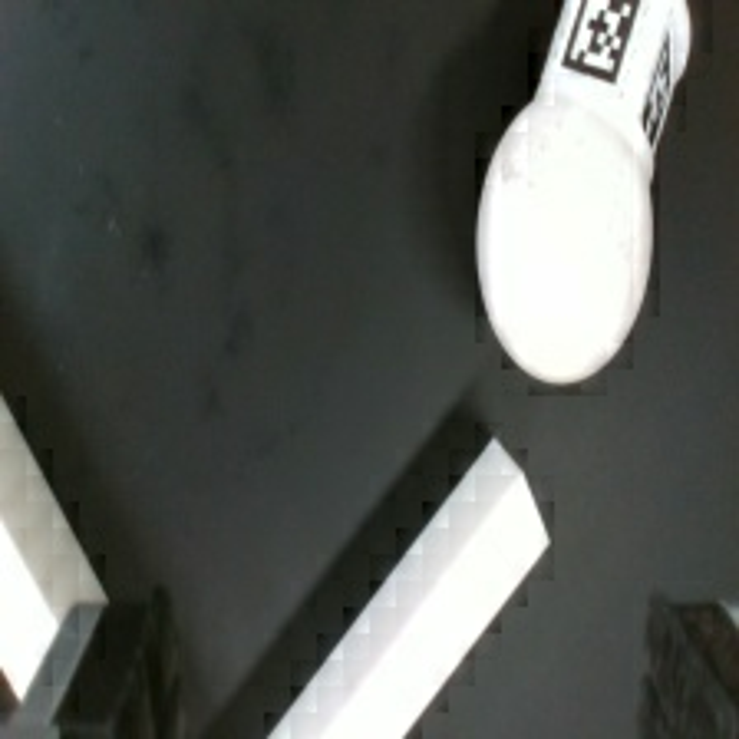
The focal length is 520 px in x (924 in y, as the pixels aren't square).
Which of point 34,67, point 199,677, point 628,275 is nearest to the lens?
point 628,275

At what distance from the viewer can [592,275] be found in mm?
168

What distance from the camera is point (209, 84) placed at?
20.0 centimetres

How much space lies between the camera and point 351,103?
208mm

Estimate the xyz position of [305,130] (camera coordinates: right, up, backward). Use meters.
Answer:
(-0.028, 0.052, -0.206)

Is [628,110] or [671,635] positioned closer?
[671,635]

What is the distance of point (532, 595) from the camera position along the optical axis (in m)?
0.242

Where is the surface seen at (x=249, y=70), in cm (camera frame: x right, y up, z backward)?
(-4.8, 6.3, -20.1)

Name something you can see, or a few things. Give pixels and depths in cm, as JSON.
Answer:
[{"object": "bulb", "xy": [578, 232], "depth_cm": 16.6}]

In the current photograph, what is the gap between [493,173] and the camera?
0.186 metres

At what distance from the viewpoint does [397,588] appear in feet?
0.713

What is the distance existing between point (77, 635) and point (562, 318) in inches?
5.77

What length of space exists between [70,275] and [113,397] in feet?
0.099

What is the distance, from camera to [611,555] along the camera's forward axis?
9.67 inches

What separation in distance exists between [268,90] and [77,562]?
12.9cm

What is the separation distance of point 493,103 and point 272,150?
9.1 cm

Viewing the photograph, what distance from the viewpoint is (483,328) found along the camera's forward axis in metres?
0.225

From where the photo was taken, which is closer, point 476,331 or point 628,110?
point 628,110
